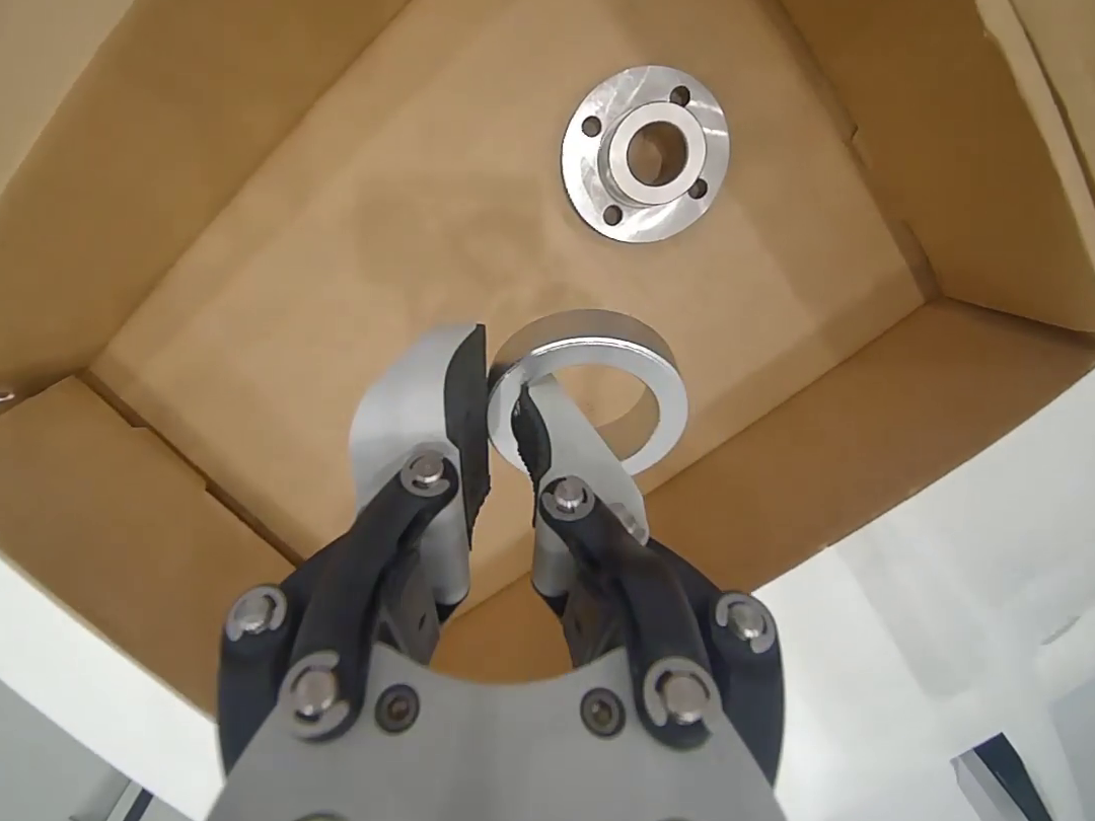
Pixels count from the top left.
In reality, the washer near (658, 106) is two inches wide.
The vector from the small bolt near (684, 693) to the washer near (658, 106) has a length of six inches.
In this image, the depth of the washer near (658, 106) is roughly six inches.
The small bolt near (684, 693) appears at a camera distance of two inches.
